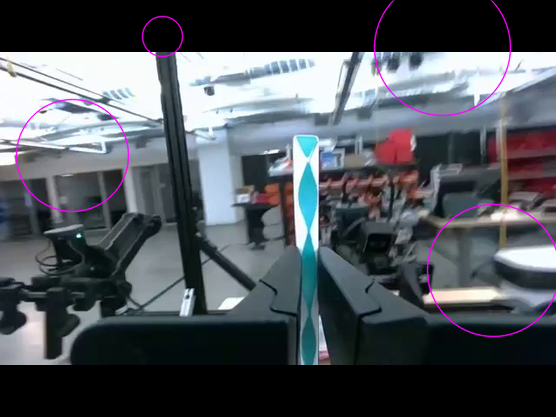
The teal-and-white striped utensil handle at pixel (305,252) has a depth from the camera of 0.3 ft.
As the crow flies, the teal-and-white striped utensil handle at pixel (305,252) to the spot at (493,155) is 14.9 ft.
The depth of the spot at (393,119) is 13.1 ft.
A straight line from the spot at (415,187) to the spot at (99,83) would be 13.7 ft long.
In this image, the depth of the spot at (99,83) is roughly 12.5 ft.
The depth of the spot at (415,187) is 6.7 ft.
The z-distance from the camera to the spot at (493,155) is 11.9 ft.
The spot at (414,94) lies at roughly 12.4 ft from the camera.
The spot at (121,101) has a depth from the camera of 13.8 ft.
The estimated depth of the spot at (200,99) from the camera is 13.1 ft.
